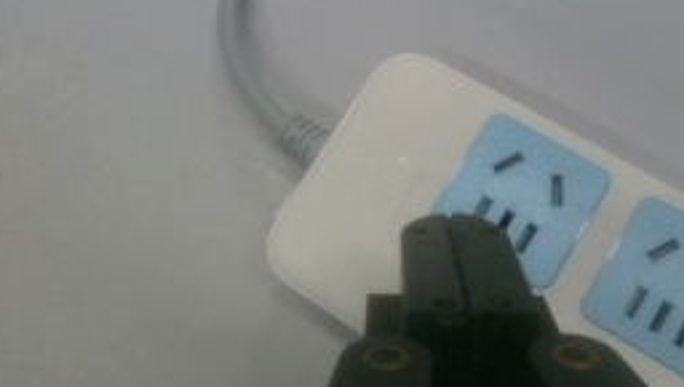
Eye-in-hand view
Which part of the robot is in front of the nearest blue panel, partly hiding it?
The dark gripper's fingertips
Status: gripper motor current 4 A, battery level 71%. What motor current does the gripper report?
4 A
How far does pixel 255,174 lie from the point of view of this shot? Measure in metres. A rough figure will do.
0.19 meters.
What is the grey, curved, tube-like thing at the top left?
It is a power cable.
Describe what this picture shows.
A dark gripper is held over a white power strip with light blue socket panels and a grey cord, lying on a plain greyish surface.
